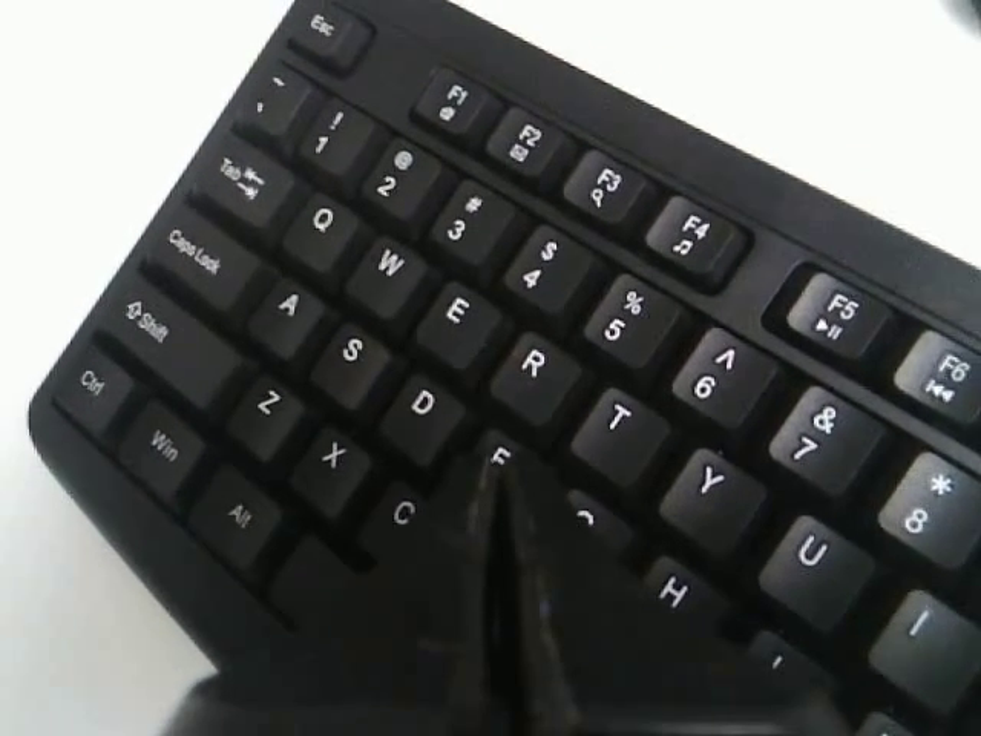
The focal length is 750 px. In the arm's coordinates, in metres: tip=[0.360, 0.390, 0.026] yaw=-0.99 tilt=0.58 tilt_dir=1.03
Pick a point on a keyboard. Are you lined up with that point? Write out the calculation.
Keyboard: at (431, 249)
Going straight down, the gripper lands at: (526, 537)
Gap right in the picture ~ -0.021 m
Gap up in the picture ~ 0.057 m
Picture right, in the arm's axes = (cos(yaw), sin(yaw)) = (cos(-0.99), sin(-0.99)) = (0.549, -0.836)
Picture up, in the arm's axes = (-sin(yaw), cos(yaw)) = (0.836, 0.549)
Move = gap right * picture right + gap up * picture up = -0.021 * (0.549, -0.836) + 0.057 * (0.836, 0.549) = (0.036, 0.049) m
Goal = tip + move = (0.360, 0.390) + (0.036, 0.049) = (0.396, 0.439) m
Length of the move = sqrt(0.036**2 + 0.049**2) = 0.061 m
Lined up (within 0.02 m)? 0.061 >= 0.02, so no
